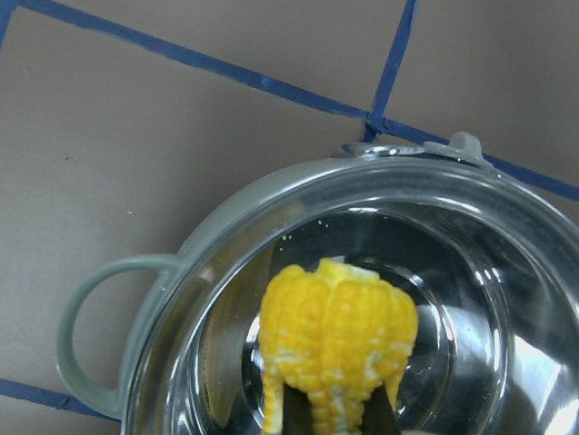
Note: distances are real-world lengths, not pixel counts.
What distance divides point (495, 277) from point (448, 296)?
0.119 feet

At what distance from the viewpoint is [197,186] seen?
1.116ft

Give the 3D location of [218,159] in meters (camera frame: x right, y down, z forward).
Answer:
(-0.047, -0.038, 0.341)

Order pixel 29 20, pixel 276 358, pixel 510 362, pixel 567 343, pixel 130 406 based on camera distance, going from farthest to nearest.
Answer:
1. pixel 29 20
2. pixel 510 362
3. pixel 567 343
4. pixel 130 406
5. pixel 276 358

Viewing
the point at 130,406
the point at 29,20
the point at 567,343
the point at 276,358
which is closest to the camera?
the point at 276,358

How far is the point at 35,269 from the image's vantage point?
32.9 centimetres

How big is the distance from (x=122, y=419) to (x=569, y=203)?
33.2cm

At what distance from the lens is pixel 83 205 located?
0.331 m

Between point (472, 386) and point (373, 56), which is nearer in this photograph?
point (472, 386)

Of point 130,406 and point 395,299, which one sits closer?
point 395,299

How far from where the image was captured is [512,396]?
0.291m

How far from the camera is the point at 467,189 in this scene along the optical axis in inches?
9.15

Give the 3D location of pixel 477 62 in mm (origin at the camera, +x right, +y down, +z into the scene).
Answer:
(131, -108, 361)

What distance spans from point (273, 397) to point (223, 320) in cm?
12.8

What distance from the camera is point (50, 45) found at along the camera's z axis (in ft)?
1.063

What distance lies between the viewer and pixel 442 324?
0.323 metres

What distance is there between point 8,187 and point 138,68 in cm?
11.1

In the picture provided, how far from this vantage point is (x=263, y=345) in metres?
0.144

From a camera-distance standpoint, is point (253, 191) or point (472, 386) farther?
point (472, 386)

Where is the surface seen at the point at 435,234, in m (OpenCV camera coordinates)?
(0.084, 0.010, 0.299)

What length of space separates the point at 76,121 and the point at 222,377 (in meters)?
0.185

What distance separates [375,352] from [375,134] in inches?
9.31

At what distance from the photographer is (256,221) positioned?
8.41 inches
